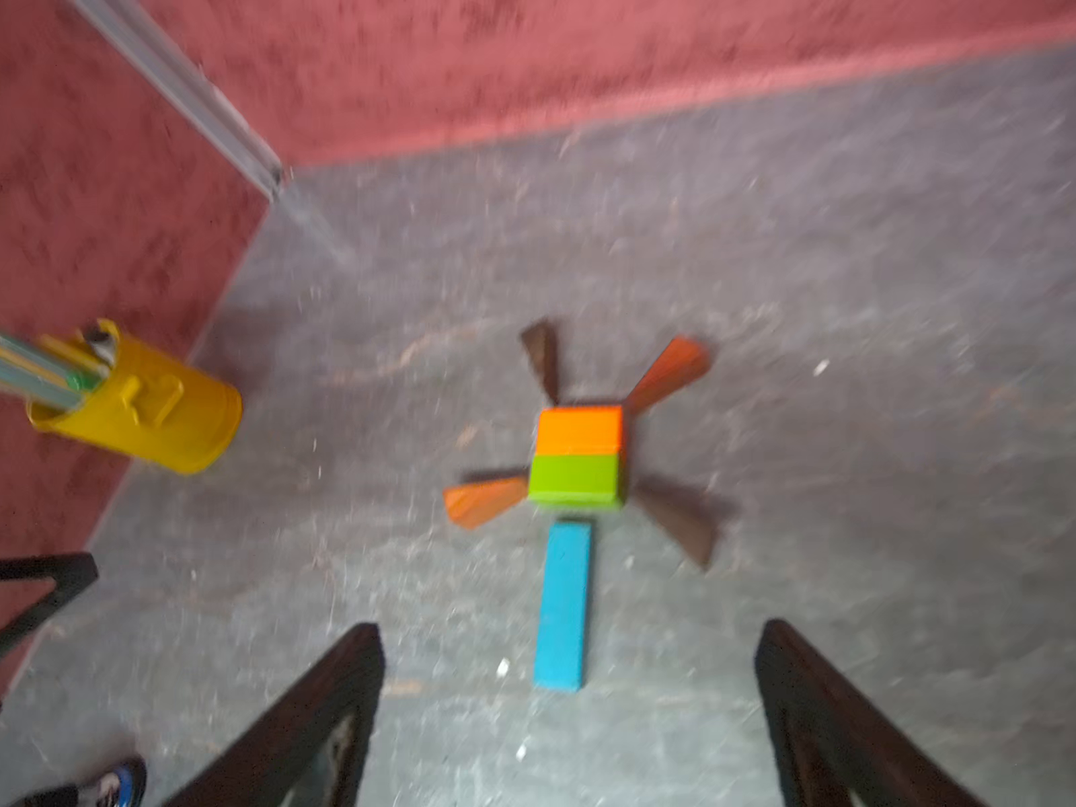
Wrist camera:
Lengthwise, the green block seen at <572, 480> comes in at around 6.2 centimeters.
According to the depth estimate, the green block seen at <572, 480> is 30.4 centimeters from the camera.
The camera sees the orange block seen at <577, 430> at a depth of 31.8 centimeters.
